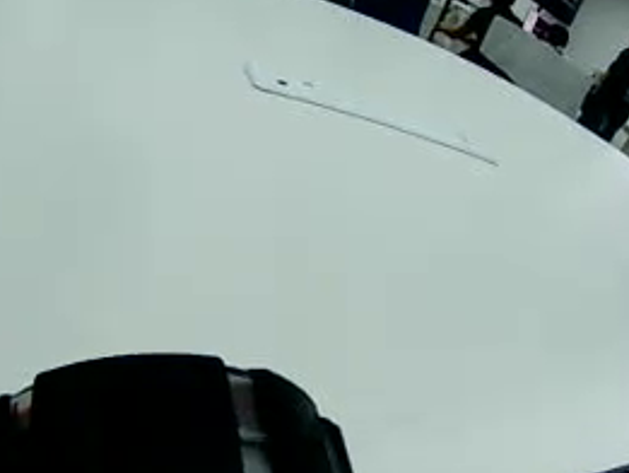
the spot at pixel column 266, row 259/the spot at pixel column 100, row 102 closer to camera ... The spot at pixel column 266, row 259
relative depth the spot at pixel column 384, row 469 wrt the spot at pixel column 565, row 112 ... -194.2 centimetres
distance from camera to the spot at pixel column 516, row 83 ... 193.8 centimetres
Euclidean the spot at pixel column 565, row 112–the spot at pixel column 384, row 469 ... 236.0 centimetres
